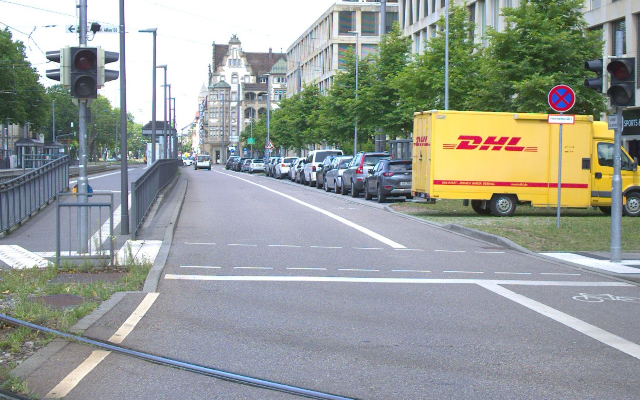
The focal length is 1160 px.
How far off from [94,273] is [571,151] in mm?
20550

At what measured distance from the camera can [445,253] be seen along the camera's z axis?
1654 cm

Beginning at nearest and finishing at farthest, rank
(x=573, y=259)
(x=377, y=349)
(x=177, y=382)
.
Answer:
(x=177, y=382) → (x=377, y=349) → (x=573, y=259)

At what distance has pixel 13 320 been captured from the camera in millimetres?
10224

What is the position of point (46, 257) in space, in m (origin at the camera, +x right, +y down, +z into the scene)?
(-3.39, 0.71, 14.42)

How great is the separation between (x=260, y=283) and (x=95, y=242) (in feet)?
17.1

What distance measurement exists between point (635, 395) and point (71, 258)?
31.3 feet

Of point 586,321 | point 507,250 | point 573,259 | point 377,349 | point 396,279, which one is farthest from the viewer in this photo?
point 507,250

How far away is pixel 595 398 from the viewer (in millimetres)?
6909

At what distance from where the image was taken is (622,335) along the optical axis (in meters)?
9.22

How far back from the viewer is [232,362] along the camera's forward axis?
8.01 m

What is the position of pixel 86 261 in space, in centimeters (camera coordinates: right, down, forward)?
(-293, 77, 1464)

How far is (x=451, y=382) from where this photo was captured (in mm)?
7333

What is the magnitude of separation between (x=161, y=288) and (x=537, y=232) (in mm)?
10654

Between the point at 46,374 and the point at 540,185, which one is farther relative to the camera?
the point at 540,185

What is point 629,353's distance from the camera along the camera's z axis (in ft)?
27.7

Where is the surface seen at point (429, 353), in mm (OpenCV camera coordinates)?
(792, 1103, 8400)

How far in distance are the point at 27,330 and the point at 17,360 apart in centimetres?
157

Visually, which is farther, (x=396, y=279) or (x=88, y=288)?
(x=396, y=279)

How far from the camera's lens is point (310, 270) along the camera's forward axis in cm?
1364

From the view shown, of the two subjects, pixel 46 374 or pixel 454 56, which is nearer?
pixel 46 374

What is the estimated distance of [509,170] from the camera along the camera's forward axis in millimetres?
30908

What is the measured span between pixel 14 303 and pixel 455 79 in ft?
129
